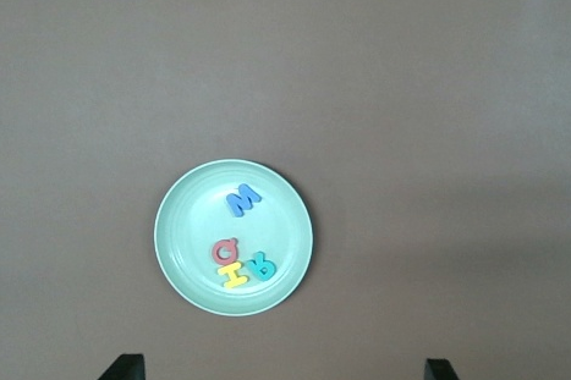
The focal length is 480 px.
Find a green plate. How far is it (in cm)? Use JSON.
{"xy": [226, 200], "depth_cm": 60.9}
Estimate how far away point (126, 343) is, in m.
0.637
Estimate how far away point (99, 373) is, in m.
0.642
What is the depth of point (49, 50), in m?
0.595
